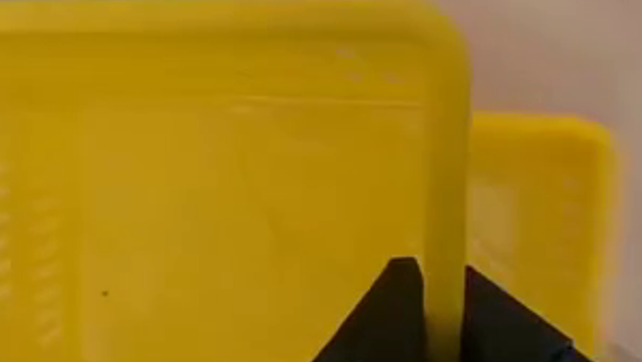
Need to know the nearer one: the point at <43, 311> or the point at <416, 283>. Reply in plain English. The point at <416, 283> is nearer.
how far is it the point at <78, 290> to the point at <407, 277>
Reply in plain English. Around 5.0 inches.
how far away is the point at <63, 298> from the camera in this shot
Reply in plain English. Somewhere near 7.7 inches.
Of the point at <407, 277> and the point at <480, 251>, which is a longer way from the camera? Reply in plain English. The point at <480, 251>, it's more distant.
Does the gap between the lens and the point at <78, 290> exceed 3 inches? Yes
